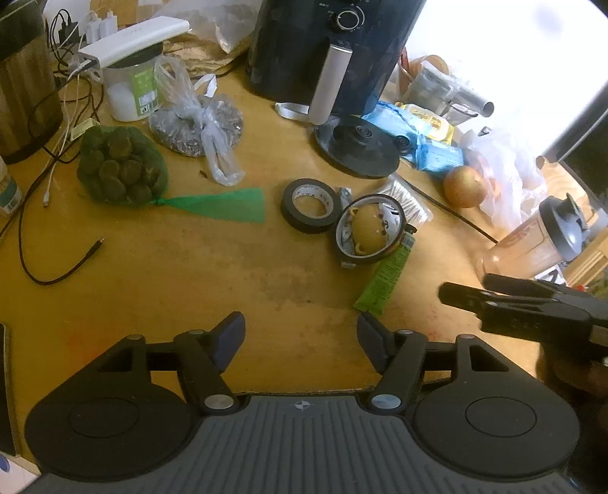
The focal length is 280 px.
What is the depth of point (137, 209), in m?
0.264
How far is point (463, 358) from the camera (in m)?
0.074
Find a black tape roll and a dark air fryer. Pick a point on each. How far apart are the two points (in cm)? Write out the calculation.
Black tape roll: at (298, 187), depth ≈ 31.2 cm
Dark air fryer: at (319, 48), depth ≈ 31.2 cm
Gap in the image plane ≈ 21.0 cm
Depth gap = 31.2 − 31.2 = 0.0 cm
Total distance = √(gap in the image plane² + depth gap²) = √(21.0² + 0.0²) = 21.0 cm
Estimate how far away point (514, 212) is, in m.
0.361
